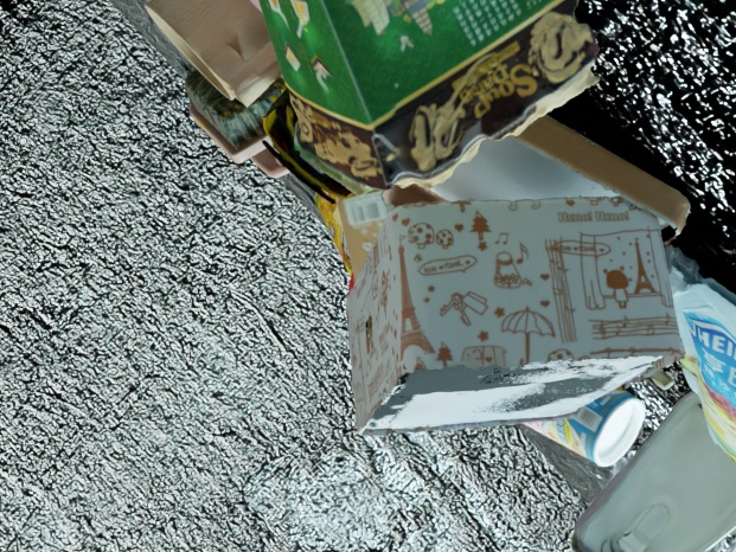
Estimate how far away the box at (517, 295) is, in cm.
56.0
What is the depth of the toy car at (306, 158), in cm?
63.2
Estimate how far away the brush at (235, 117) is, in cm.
85.3
